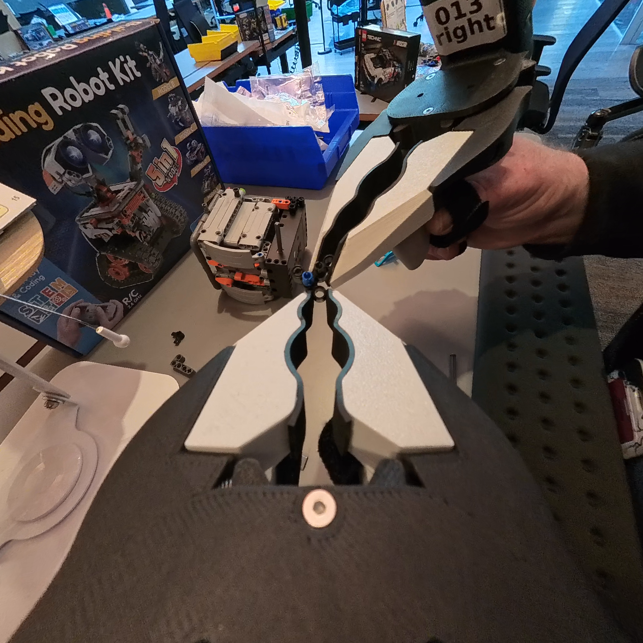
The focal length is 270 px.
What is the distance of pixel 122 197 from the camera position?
12.19 inches

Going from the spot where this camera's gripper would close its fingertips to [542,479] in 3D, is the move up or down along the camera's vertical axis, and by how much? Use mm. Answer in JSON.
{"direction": "down", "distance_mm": 128}

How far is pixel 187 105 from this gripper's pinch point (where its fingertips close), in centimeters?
37.1

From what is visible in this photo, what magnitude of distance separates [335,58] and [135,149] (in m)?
5.00

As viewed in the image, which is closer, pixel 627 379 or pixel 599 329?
pixel 627 379

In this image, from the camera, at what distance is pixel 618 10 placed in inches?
48.30

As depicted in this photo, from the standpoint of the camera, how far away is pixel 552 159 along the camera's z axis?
17.2 centimetres

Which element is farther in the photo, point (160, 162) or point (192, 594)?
point (160, 162)

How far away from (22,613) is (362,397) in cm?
32.6

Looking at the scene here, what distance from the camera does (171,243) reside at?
0.39 m

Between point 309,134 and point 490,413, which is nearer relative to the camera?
point 490,413

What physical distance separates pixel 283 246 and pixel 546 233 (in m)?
0.23

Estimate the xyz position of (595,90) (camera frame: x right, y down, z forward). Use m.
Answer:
(2.550, -2.145, 2.509)

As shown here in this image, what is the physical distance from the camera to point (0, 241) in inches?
7.17

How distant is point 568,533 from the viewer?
0.575ft

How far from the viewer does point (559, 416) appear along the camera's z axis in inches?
8.41

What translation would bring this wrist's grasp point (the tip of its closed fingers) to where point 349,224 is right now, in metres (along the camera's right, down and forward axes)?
(0.016, -0.041, 0.006)

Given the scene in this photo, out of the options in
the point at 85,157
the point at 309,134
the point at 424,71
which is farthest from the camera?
the point at 424,71

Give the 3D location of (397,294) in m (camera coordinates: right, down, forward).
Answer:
(0.092, -0.033, 0.326)

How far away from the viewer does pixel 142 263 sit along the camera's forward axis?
1.169 ft

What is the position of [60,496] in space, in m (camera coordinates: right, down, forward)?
(-0.226, 0.151, 0.233)

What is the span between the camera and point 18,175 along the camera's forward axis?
0.23m

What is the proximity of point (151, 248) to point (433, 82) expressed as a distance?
0.36 metres

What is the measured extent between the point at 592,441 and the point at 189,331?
0.40 metres

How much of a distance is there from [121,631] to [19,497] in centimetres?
33.1

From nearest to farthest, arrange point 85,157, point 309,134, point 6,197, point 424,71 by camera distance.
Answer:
point 6,197, point 85,157, point 309,134, point 424,71

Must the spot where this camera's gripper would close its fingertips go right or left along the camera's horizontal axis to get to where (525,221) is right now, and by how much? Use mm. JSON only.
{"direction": "right", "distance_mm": 141}
